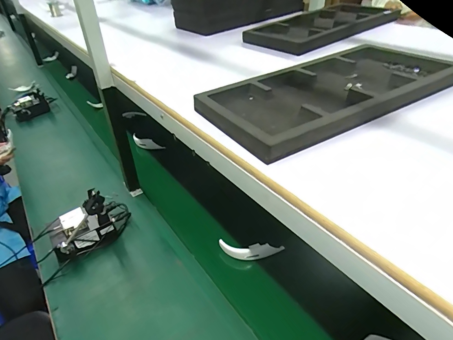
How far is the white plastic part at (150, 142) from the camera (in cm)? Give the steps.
Edge pixels: (132, 136), (165, 148)
Actual size ≈ 15.8 cm
Apparent size = √((165 − 132)² + (148 − 136)²) = 35 px
Focal length ≈ 290 px
Depth = focal length × actual size / apparent size = 290 × 15.8 / 35 = 130.9 cm
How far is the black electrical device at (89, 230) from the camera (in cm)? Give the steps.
Edge pixels: (58, 262), (123, 203)
Actual size ≈ 25.8 cm
Apparent size = √((123 − 58)² + (262 − 203)²) = 88 px
Depth = focal length × actual size / apparent size = 290 × 25.8 / 88 = 85.0 cm
